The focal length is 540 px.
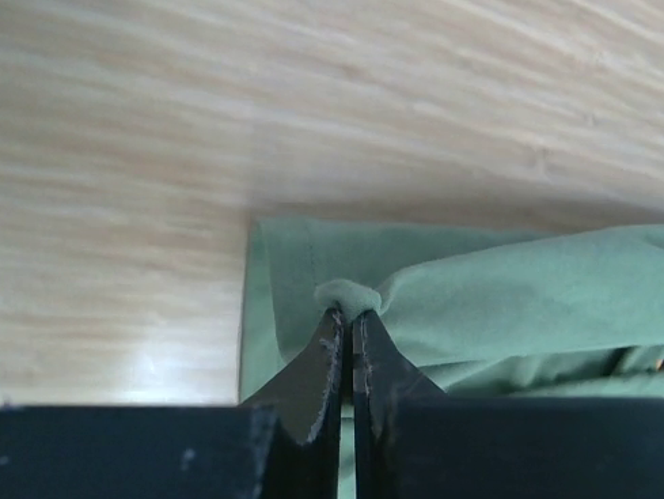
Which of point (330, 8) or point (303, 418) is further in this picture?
point (330, 8)

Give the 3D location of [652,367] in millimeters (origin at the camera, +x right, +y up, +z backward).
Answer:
(190, -70, -303)

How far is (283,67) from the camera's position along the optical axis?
19.8 cm

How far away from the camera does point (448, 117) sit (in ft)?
0.74

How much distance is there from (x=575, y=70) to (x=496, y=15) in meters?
0.05

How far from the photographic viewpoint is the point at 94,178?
0.18 m

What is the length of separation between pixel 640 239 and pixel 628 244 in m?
0.02

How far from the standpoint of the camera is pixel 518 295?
0.765 feet

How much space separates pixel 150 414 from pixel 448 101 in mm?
214

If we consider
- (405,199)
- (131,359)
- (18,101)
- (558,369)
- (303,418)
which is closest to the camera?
(303,418)

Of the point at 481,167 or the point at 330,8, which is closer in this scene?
the point at 330,8

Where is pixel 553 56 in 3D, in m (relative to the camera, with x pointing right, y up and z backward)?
(0.103, 0.090, -0.243)

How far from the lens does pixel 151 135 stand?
0.608 feet

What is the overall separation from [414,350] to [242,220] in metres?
0.09

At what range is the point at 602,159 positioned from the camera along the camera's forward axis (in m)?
0.27

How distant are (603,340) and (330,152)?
0.520 ft

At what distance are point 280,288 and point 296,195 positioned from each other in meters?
0.04

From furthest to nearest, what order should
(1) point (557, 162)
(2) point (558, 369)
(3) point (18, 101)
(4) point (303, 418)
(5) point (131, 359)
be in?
(2) point (558, 369)
(1) point (557, 162)
(5) point (131, 359)
(3) point (18, 101)
(4) point (303, 418)

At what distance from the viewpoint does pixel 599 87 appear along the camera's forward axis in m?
0.26

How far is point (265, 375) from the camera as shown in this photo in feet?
0.71

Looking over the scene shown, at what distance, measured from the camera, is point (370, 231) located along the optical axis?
22.1 centimetres

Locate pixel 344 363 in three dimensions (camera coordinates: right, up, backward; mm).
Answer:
(3, -23, -108)
